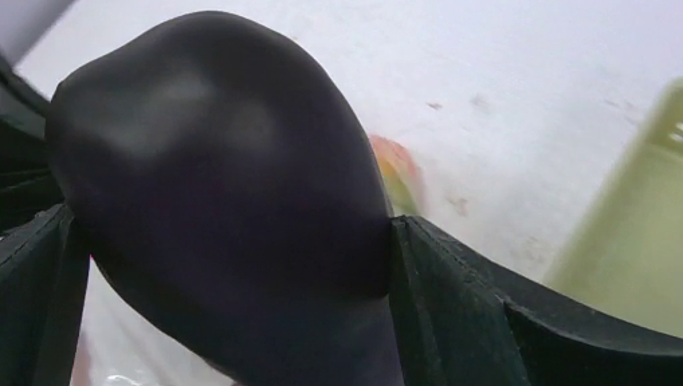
Comparing the spot at pixel (x=573, y=82) and the spot at pixel (x=434, y=325), the smaller distance from the camera belongs to the spot at pixel (x=434, y=325).
From the spot at pixel (x=434, y=325) to the spot at pixel (x=338, y=385) it is 4.5 cm.
The spot at pixel (x=24, y=370) is at a depth of 9.6 cm.
The actual distance between the spot at pixel (x=592, y=350) and the spot at pixel (x=24, y=370) is close to 8.8 cm.
Checking the spot at pixel (x=338, y=385) against the spot at pixel (x=592, y=350), the one with less depth is the spot at pixel (x=592, y=350).
Of the spot at pixel (x=456, y=99) and the spot at pixel (x=601, y=307), the one nearer the lens is the spot at pixel (x=601, y=307).
